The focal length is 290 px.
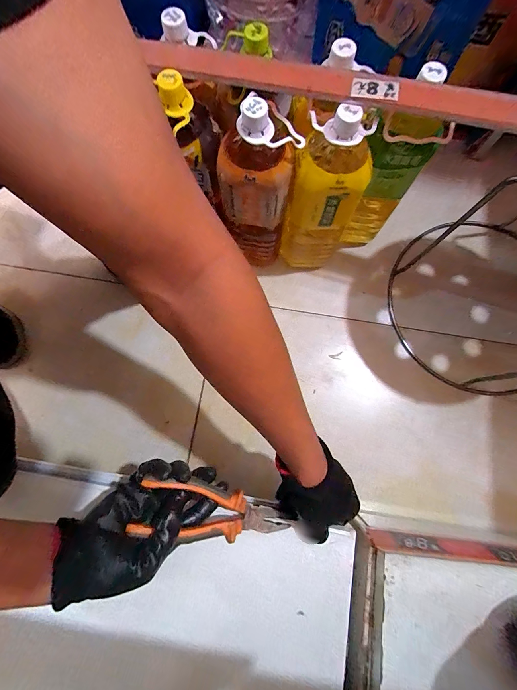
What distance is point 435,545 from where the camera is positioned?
0.391m

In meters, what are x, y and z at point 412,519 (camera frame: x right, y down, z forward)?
(0.271, 0.307, 0.520)

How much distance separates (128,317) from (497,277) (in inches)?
30.39

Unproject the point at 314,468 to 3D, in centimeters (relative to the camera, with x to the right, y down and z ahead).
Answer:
(5.4, 12.0, 28.7)

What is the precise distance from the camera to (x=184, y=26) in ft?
1.174

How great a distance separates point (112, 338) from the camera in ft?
1.952

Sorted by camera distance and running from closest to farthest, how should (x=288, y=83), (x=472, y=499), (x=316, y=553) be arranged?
(x=288, y=83) < (x=316, y=553) < (x=472, y=499)

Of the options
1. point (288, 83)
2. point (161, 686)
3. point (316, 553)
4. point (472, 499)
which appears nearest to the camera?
point (288, 83)

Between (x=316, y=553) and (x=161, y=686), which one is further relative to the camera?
(x=161, y=686)

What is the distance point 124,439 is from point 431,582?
1.714 ft

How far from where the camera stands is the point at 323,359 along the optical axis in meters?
0.584

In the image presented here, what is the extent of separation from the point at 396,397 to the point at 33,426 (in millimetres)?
682

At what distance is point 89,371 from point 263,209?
448 millimetres

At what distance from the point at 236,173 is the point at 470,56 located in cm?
56.2

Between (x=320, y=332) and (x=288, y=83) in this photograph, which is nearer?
(x=288, y=83)

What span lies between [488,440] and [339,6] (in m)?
0.714

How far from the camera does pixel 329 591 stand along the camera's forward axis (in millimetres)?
378

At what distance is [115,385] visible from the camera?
578 millimetres

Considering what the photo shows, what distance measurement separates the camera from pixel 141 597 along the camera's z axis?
37.6 centimetres

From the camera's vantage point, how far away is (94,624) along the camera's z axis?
36.5cm

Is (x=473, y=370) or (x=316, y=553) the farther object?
(x=473, y=370)

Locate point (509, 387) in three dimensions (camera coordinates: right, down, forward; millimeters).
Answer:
(473, 80, 554)

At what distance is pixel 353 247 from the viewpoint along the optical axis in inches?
24.66
